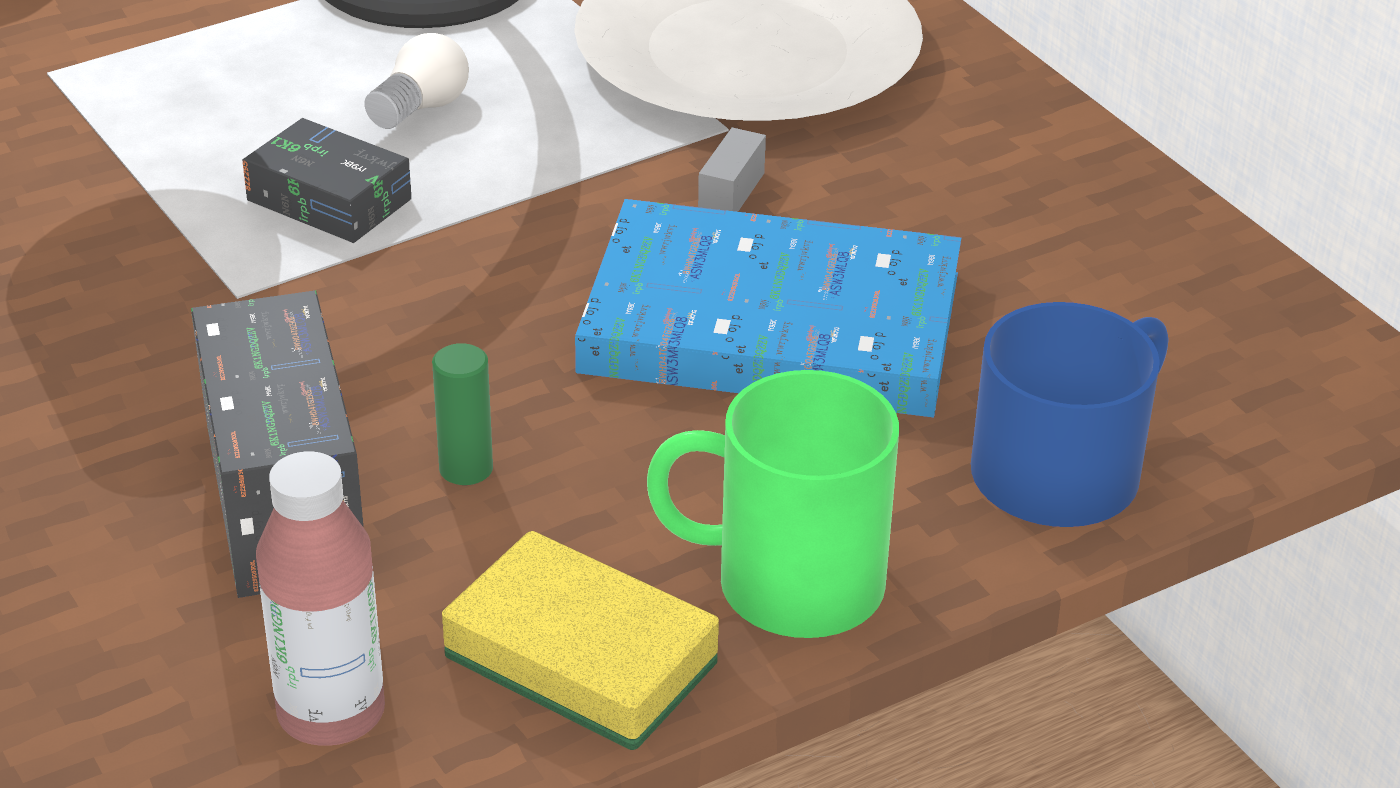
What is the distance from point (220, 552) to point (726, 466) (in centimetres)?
25.9

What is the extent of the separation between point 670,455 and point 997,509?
7.40 inches

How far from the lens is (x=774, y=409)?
116.4cm

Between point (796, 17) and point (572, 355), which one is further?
point (796, 17)

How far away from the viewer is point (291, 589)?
3.408 feet

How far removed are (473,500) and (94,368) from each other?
23.4cm

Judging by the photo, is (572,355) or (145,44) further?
(145,44)

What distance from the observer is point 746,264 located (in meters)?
1.350

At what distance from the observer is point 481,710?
1.116 m

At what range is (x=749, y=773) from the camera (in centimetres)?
190.6

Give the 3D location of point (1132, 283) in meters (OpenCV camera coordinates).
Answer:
(0.245, -0.063, 1.385)

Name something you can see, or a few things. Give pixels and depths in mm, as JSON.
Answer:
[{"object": "sponge", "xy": [581, 639], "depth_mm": 1111}, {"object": "box", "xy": [268, 409], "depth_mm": 1158}]

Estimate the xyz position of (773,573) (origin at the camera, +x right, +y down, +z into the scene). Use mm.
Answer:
(34, 83, 1136)

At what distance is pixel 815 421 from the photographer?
1.173 metres

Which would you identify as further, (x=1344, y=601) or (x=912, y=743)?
(x=912, y=743)

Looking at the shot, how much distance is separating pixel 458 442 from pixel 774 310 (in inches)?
7.89

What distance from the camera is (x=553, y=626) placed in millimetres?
1117

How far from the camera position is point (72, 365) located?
1.310 m
